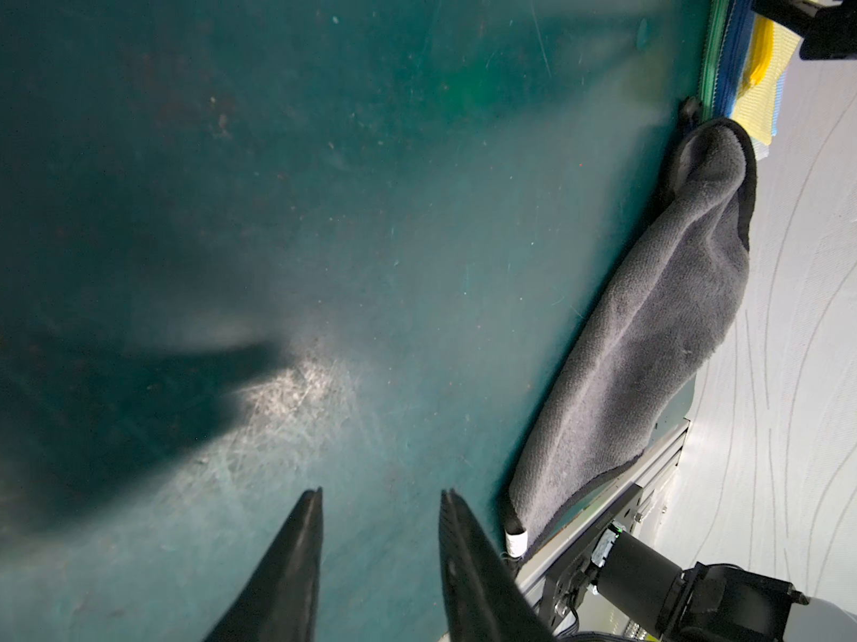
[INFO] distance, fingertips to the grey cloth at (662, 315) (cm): 27
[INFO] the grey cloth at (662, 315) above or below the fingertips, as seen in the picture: above
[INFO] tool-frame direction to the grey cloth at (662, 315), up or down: down
